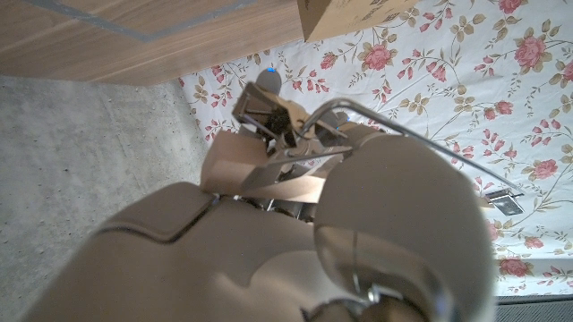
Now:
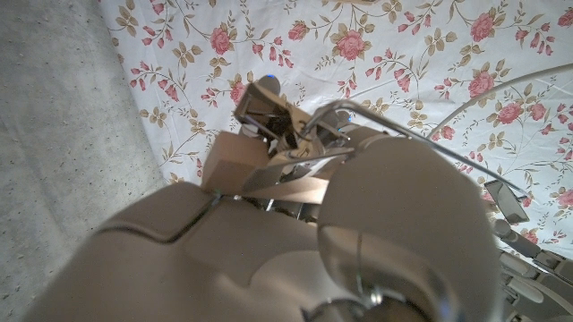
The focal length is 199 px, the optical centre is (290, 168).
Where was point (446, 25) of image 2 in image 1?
[470, 10]
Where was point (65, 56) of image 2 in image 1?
[164, 130]
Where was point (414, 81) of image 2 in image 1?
[450, 69]
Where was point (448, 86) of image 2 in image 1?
[490, 63]
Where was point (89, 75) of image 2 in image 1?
[178, 140]
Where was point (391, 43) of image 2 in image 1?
[417, 43]
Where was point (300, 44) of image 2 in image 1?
[332, 70]
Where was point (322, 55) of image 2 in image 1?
[353, 73]
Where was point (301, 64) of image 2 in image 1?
[335, 86]
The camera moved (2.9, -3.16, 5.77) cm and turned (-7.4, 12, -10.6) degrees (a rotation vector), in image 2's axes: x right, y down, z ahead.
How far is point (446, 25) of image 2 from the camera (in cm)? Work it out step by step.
In image 1: (470, 10)
Lens distortion: small, but non-square pixels can throw off triangulation
Estimated depth ≈ 44.2 cm
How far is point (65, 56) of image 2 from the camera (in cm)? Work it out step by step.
In image 1: (164, 130)
Lens distortion: small, but non-square pixels can throw off triangulation
Estimated depth ≈ 44.3 cm
